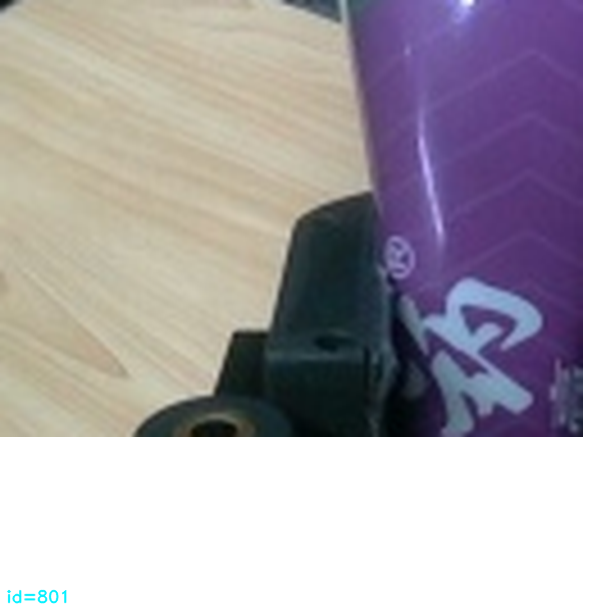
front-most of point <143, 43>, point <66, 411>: Point <66, 411>.
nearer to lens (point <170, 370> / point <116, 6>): Point <170, 370>.
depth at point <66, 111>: 46.8 cm.
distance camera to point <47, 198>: 42.9 cm.
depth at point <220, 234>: 39.5 cm.
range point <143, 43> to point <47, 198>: 10.7 cm.
